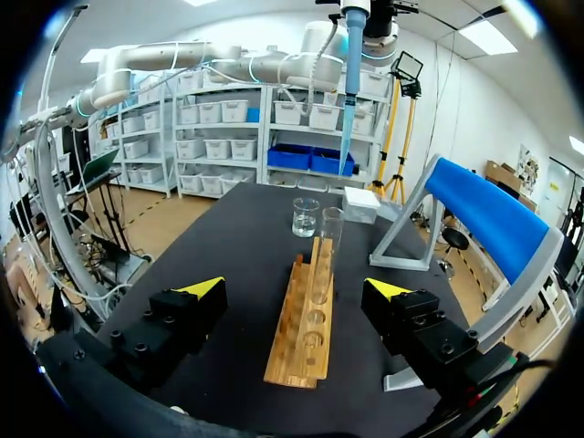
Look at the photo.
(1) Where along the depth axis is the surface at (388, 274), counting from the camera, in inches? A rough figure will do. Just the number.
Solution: 15
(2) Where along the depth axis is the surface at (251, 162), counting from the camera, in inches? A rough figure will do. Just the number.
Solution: 77
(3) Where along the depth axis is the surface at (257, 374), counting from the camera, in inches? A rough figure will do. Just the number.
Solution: 7
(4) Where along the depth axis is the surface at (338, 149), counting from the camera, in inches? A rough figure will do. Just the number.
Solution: 89
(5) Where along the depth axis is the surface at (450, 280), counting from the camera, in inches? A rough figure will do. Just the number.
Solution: 52
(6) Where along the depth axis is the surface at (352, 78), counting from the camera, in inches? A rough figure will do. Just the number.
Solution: 4
